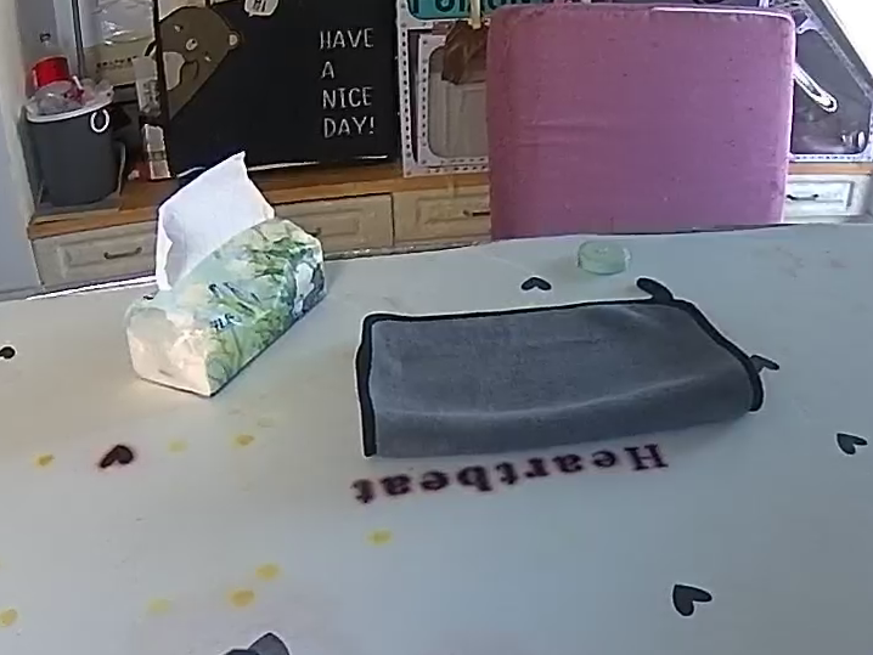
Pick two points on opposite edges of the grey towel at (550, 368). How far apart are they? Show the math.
Physical span ≈ 29.7 cm
Opposite edges: (359, 394), (734, 345)
Span in the image = √((734 - 359)² + (394 - 345)²) = 378 px
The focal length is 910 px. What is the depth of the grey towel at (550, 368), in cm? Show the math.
Distance = focal length × physical span / span in the image = 910 × 29.7 / 378 = 71.5 cm
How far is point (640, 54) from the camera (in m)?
1.969
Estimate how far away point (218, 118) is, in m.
2.101
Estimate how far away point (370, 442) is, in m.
0.621
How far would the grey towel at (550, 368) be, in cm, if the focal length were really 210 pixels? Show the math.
Distance = focal length × physical span / span in the image = 210 × 29.7 / 378 = 16.5 cm
